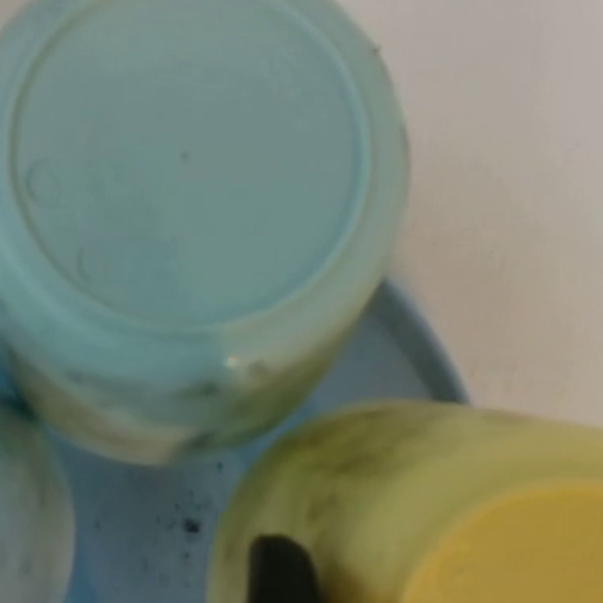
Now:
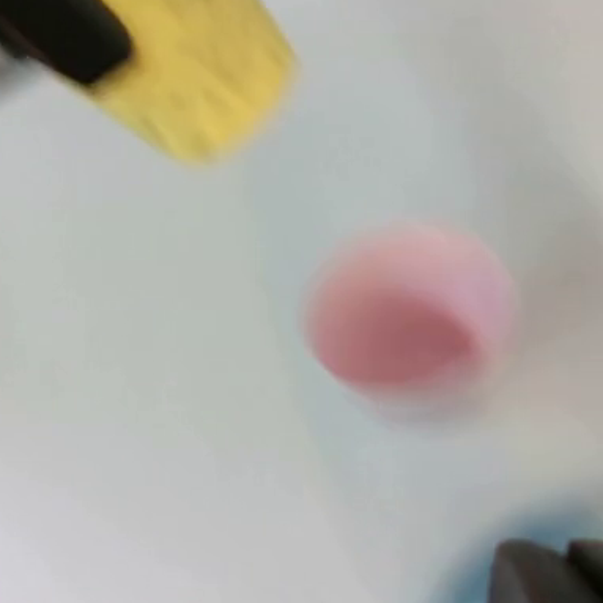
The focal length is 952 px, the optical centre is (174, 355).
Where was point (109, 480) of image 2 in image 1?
out of view
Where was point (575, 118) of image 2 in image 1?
out of view
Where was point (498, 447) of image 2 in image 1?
out of view
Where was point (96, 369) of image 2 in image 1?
out of view
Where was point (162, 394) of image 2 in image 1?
out of view
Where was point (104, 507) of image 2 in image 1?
out of view
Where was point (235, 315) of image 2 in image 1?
out of view
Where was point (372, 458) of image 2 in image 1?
out of view
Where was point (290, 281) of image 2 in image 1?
out of view
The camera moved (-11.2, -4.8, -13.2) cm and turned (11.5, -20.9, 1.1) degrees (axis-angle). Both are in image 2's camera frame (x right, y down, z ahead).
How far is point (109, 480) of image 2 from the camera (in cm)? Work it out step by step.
In image 1: out of view, so can't triangulate
Depth ≈ 47.4 cm
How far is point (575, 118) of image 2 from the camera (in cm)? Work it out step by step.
In image 1: out of view, so can't triangulate
Depth ≈ 47.8 cm
